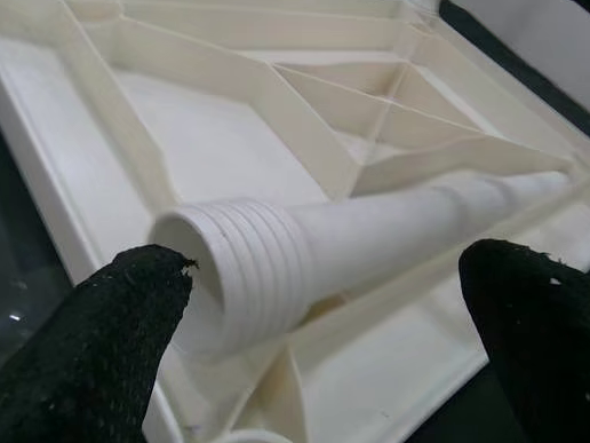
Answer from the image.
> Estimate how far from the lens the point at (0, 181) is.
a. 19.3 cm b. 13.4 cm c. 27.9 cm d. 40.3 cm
a. 19.3 cm
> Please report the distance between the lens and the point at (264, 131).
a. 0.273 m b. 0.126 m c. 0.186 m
a. 0.273 m
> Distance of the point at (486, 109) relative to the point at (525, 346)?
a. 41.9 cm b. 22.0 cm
a. 41.9 cm
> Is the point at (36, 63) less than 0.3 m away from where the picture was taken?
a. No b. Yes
b. Yes
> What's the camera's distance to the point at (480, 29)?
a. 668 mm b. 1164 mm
a. 668 mm
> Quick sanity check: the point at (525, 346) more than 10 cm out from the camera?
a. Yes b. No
b. No
